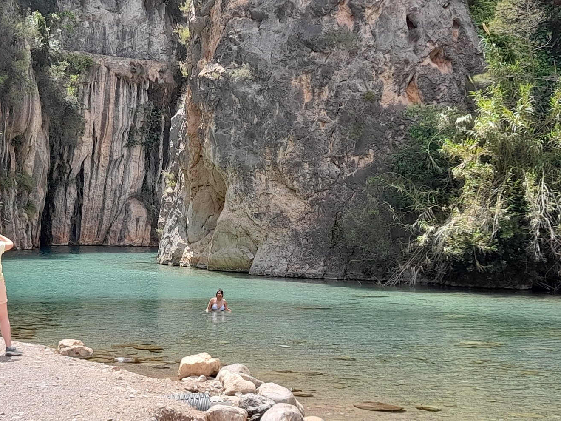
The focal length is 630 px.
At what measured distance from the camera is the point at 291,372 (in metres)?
7.45

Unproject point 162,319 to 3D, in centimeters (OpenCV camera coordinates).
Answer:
(-213, 198, 1149)

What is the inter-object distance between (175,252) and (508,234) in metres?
14.4

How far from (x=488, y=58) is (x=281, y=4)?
7.61 m

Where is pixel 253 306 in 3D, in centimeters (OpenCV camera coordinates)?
(-59, 207, 1364)

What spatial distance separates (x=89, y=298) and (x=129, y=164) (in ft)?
92.0

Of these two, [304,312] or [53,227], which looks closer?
[304,312]

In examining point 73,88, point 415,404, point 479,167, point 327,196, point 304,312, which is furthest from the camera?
point 73,88

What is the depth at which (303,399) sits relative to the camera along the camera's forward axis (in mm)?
6354

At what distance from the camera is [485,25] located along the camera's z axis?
76.2 ft

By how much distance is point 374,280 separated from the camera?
2045 cm

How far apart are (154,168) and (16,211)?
37.7 ft

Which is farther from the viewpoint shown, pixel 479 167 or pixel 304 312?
pixel 479 167

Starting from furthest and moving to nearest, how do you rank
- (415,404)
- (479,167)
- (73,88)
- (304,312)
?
1. (73,88)
2. (479,167)
3. (304,312)
4. (415,404)

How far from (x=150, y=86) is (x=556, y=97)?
28618 millimetres

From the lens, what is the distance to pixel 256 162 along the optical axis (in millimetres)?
22458

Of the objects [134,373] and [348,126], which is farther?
[348,126]

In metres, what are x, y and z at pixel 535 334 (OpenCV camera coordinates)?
(4.16, 2.02, 10.32)

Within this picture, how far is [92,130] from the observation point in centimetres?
3981

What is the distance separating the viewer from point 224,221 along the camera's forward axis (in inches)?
921

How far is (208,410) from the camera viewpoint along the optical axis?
208 inches

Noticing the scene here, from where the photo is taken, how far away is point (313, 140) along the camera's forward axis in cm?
2187

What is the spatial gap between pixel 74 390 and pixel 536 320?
9.49 meters
